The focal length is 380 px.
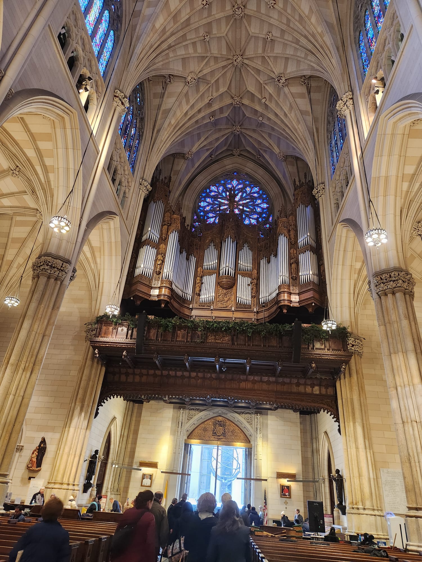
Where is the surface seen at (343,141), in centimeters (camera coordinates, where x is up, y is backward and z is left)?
(554, -1528, -527)

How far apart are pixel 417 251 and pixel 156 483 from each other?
14669 mm

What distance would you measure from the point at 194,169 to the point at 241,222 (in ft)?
17.7

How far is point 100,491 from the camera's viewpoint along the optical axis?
16.0m

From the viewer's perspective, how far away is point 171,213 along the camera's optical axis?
18891 mm

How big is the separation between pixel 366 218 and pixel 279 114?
419 inches

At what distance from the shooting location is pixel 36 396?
14.6 m

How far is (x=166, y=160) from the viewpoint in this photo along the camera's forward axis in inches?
879

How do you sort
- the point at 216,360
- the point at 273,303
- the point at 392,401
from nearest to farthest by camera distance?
the point at 392,401, the point at 216,360, the point at 273,303

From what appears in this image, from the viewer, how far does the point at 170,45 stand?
16.9 metres

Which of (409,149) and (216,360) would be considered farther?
(216,360)

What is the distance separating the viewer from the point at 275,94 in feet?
63.0

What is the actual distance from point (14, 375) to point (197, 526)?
6734 millimetres

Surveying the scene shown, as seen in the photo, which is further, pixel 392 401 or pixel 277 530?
pixel 277 530

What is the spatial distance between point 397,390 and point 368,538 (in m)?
3.18

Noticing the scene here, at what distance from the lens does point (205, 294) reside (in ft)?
57.8

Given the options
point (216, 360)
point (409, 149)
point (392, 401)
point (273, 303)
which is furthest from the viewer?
point (273, 303)

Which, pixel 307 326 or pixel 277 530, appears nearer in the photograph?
pixel 277 530

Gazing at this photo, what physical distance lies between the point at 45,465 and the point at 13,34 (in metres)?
12.7

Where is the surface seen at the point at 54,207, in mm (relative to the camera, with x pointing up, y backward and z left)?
(2244, -11688, 4765)

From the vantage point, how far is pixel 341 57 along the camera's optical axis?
14.8 metres

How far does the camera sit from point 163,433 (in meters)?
18.3

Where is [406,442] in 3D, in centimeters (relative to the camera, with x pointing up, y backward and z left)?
(-350, -832, -422)
